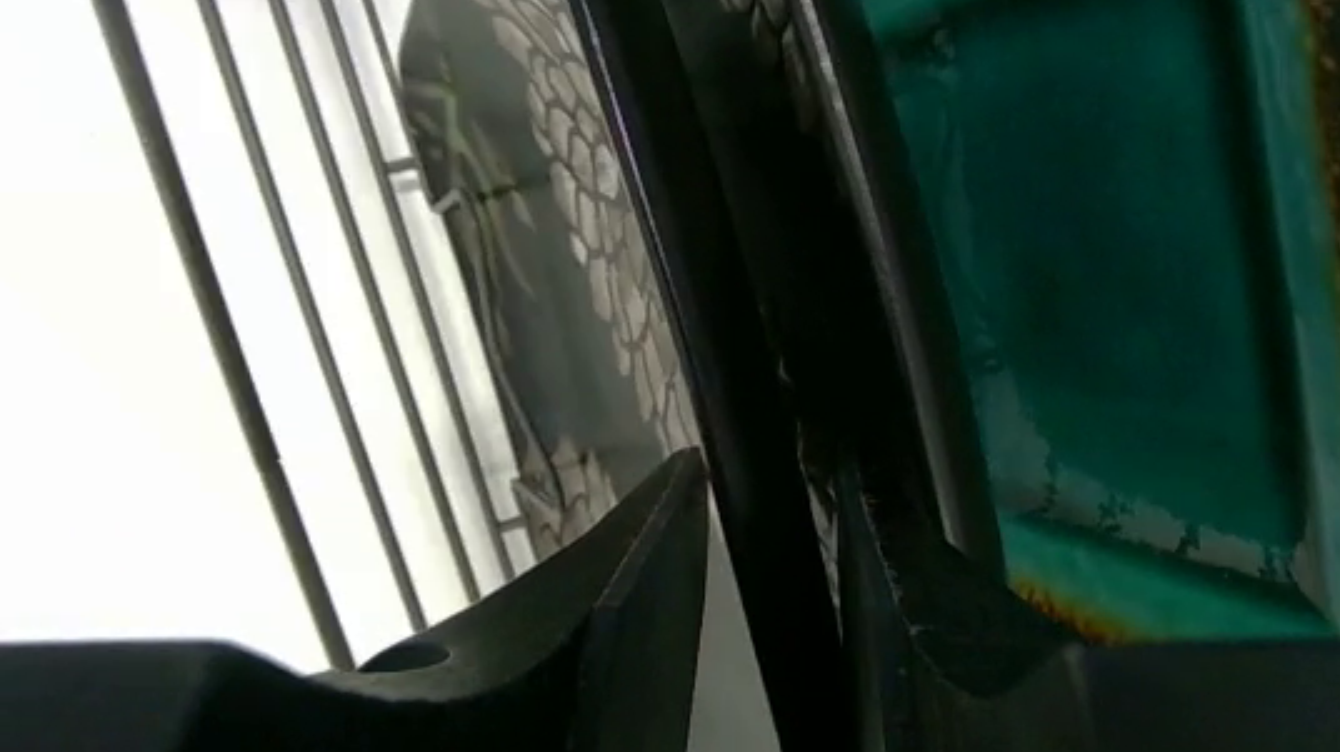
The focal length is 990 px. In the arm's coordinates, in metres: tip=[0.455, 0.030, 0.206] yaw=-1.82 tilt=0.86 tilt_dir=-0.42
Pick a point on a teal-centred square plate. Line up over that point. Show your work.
Teal-centred square plate: pixel (1101, 183)
Where the gripper would land: (770, 467)
Offset right in the picture ≈ 0.066 m
Offset up in the picture ≈ 0.047 m
Picture right, in the arm's axes = (cos(yaw), sin(yaw)) = (cos(-1.82), sin(-1.82)) = (-0.247, -0.969)
Picture up, in the arm's axes = (-sin(yaw), cos(yaw)) = (0.969, -0.247)
Move = offset right × picture right + offset up × picture up = 0.066 × (-0.247, -0.969) + 0.047 × (0.969, -0.247) = (0.029, -0.076) m
New position = tip + move = (0.455, 0.030) + (0.029, -0.076) = (0.484, -0.046) m
Distance to move = √(0.029² + (-0.076)²) = 0.081 m
Already lined up (within 0.02 m)? 0.081 ≥ 0.02, so no
